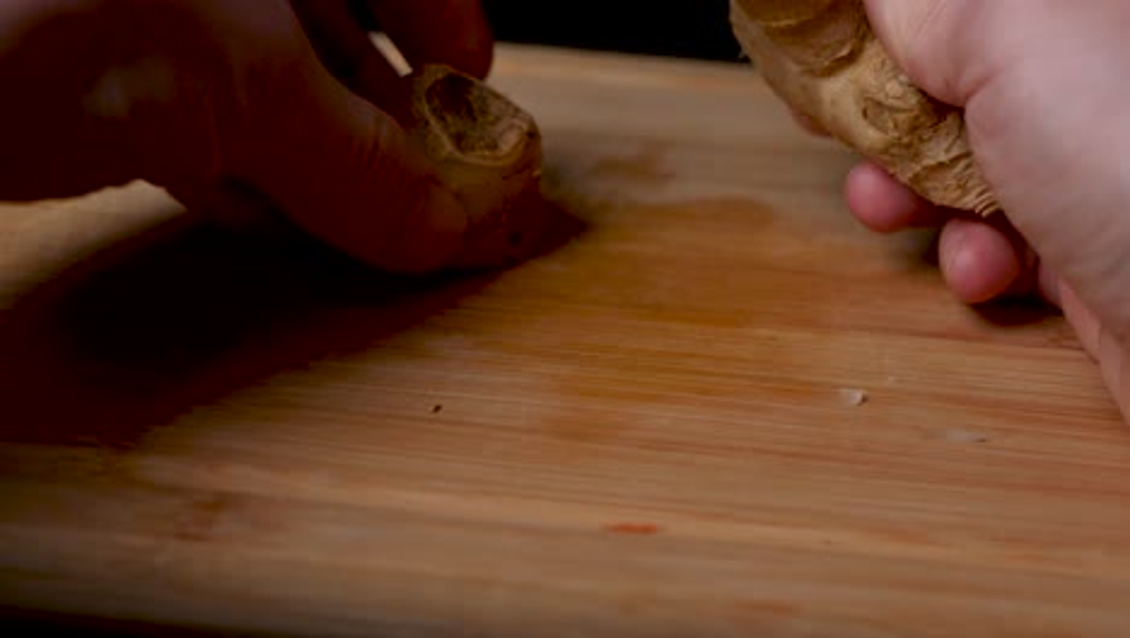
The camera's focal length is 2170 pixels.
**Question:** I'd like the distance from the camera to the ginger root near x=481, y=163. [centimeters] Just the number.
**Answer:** 48.6

